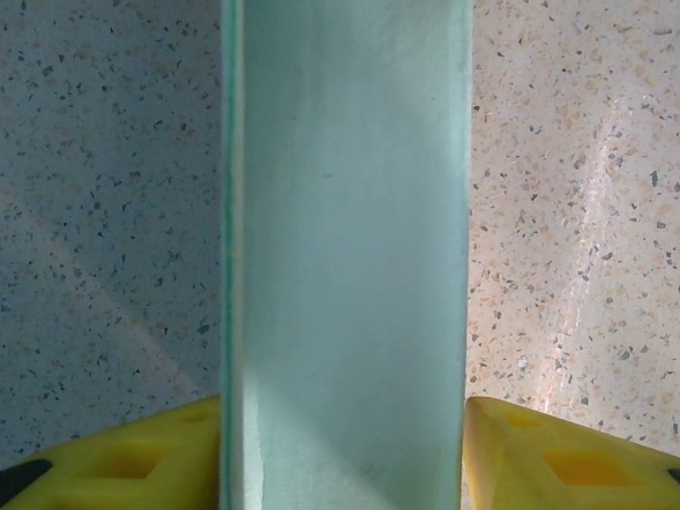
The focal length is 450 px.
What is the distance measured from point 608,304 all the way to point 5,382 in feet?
0.816

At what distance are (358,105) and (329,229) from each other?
1.9 cm

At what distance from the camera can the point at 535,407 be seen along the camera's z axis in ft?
0.566

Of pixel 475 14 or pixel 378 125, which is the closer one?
pixel 378 125

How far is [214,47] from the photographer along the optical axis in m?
0.180

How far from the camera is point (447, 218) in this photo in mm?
68

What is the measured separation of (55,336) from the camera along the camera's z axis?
0.189 metres

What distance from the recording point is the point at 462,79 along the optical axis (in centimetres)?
6.8

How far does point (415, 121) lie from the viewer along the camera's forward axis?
67mm

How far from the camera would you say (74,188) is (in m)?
0.186

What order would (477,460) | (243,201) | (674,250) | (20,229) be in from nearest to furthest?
(243,201), (477,460), (674,250), (20,229)

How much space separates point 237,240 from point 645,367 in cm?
17.5

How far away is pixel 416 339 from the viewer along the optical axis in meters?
0.069

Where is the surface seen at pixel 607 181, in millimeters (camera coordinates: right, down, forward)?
(102, -28, 168)

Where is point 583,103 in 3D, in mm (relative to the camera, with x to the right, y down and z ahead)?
(93, -58, 168)

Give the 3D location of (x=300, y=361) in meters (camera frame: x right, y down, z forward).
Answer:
(-0.006, 0.016, 0.066)

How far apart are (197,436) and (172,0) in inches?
6.92

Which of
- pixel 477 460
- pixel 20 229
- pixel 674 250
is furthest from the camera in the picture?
pixel 20 229

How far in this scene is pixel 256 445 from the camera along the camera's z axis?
66 mm

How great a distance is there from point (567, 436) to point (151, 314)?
16.1 centimetres

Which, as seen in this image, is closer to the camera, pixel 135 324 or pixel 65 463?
pixel 65 463

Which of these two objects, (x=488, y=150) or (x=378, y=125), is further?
(x=488, y=150)

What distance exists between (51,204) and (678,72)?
252mm
